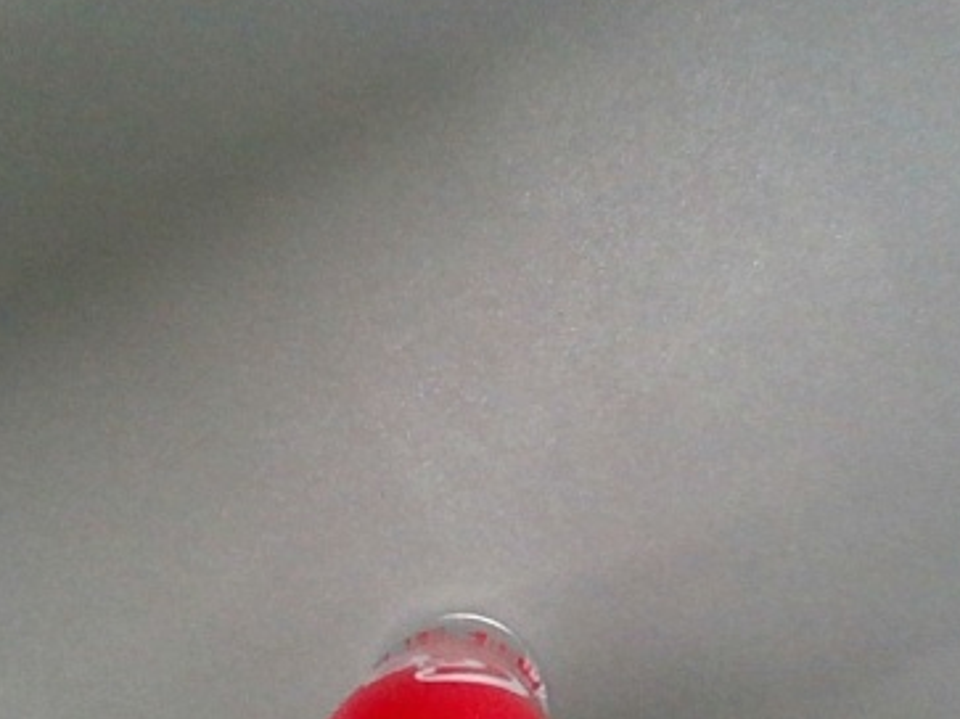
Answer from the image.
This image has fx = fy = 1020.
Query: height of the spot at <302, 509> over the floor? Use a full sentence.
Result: Relative to the floor, the height of the spot at <302, 509> is 0 mm.
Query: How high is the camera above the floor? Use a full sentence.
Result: The camera is 306 mm above the floor.
